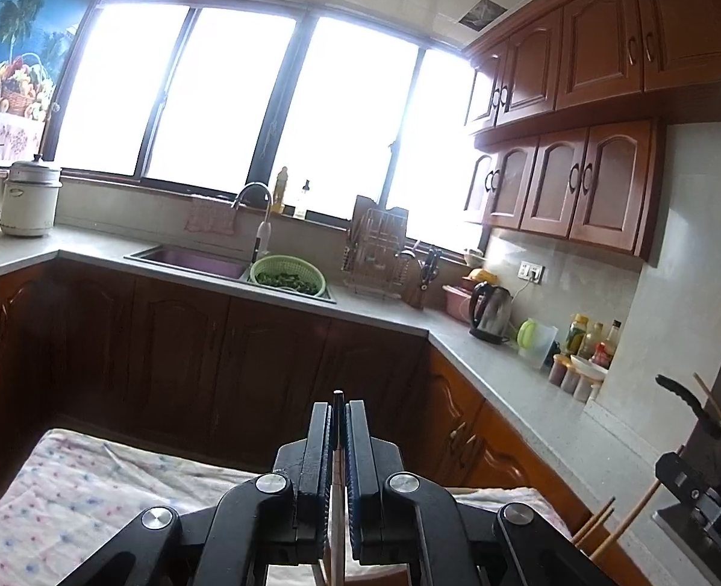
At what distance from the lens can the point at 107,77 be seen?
59.40 inches

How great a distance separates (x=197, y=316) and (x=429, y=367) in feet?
2.688

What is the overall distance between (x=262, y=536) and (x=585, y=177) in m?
1.313

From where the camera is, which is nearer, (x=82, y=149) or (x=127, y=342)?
(x=127, y=342)

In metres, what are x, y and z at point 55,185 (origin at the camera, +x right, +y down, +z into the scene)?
(-1.226, -0.470, 1.091)

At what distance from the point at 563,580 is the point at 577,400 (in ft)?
3.838

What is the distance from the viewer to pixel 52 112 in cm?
139.2

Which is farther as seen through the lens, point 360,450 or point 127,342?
point 127,342

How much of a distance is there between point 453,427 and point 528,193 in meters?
0.944

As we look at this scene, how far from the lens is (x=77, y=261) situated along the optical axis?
104.2cm

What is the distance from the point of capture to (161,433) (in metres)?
1.245

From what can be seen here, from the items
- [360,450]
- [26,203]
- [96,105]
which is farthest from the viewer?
[96,105]

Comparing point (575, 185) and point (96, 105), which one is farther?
point (96, 105)

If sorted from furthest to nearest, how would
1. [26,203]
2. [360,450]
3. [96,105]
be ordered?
[96,105] > [26,203] > [360,450]

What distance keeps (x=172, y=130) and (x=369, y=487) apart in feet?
6.979

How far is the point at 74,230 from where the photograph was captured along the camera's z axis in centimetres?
138.5

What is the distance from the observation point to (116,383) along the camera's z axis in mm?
1167

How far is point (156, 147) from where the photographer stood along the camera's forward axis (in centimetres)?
170.0

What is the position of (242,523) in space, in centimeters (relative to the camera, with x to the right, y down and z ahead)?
(-2.3, 4.5, 6.0)

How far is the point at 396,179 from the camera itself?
1981 millimetres

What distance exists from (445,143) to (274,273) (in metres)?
1.251

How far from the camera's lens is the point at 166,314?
115.6cm

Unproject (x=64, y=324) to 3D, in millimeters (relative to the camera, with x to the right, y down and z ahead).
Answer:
(-1108, 102, 1073)
